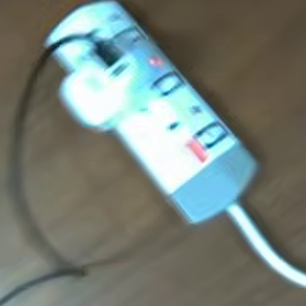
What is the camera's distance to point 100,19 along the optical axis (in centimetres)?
38.5

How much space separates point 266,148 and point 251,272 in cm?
9.5

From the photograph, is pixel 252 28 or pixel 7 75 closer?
pixel 252 28

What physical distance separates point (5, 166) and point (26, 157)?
0.078 feet

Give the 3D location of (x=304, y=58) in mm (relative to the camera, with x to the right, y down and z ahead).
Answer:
(118, -74, 372)

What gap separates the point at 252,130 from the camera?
368 millimetres

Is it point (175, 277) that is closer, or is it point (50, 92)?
point (175, 277)

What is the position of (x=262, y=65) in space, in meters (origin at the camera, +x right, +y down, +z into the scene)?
(0.087, -0.071, 0.378)

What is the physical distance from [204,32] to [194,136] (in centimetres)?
10.0

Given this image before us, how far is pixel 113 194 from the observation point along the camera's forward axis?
1.245 ft

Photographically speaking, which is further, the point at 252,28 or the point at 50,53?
the point at 50,53

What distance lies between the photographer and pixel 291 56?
375mm

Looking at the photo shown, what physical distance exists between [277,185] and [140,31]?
0.17 metres

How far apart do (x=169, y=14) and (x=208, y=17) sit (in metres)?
0.03

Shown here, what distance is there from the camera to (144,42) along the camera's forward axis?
1.243 feet

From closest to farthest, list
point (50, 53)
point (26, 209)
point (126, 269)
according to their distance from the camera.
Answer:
point (126, 269)
point (26, 209)
point (50, 53)

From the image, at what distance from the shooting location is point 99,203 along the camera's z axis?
38.1cm

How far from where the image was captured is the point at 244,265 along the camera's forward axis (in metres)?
0.35

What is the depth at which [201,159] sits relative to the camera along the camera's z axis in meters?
0.35

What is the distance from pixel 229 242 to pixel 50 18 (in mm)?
262

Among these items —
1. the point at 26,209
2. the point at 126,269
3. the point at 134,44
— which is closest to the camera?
the point at 134,44

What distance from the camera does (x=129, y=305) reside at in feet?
1.18

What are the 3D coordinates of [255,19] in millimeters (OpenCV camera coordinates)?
(84, -111, 387)
